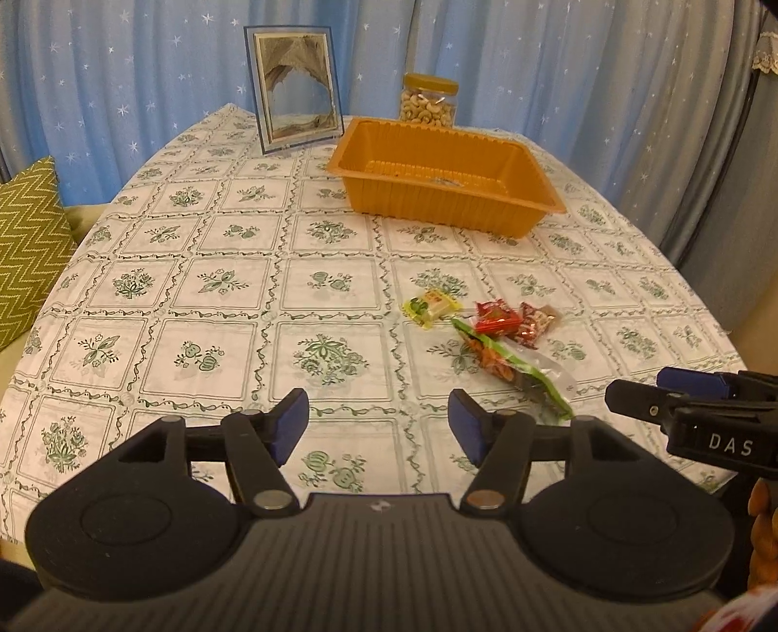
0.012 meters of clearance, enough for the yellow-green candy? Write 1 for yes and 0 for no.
0
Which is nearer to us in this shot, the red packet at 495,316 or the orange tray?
the red packet
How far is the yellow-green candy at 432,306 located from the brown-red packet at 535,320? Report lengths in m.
approx. 0.090 meters
